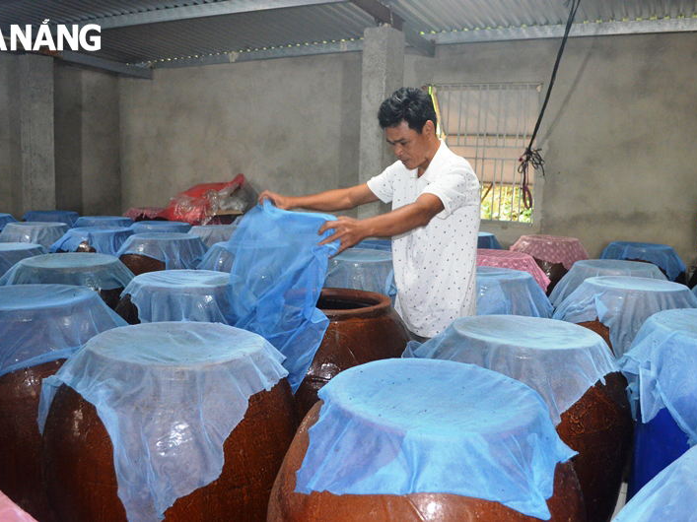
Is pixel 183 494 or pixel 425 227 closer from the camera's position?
pixel 183 494

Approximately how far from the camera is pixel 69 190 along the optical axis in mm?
10644

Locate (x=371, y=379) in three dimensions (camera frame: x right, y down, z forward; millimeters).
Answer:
(63, 328, 1657)

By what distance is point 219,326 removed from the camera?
7.31ft

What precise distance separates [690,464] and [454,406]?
0.52 meters

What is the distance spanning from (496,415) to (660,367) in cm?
100

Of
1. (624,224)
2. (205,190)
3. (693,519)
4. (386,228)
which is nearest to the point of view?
(693,519)

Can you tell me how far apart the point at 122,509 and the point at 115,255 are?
3.19m

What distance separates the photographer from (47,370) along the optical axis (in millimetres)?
2239

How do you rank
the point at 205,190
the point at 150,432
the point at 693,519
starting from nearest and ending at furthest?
the point at 693,519, the point at 150,432, the point at 205,190

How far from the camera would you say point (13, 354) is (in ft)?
7.28

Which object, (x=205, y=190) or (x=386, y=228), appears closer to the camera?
(x=386, y=228)

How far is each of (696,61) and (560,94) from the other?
1.52 metres

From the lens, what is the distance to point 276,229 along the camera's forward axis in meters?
2.42

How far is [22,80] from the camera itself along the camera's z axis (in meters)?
9.34

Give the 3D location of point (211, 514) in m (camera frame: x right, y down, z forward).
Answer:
(-0.40, 0.73, 1.73)

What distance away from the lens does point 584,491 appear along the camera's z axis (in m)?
2.04

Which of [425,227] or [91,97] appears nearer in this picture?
[425,227]

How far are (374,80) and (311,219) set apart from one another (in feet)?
17.1

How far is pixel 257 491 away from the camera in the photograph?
1824mm

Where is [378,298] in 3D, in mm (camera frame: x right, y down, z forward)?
(131, 168, 2655)

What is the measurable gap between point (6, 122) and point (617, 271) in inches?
376

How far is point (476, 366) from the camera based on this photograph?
5.86 ft
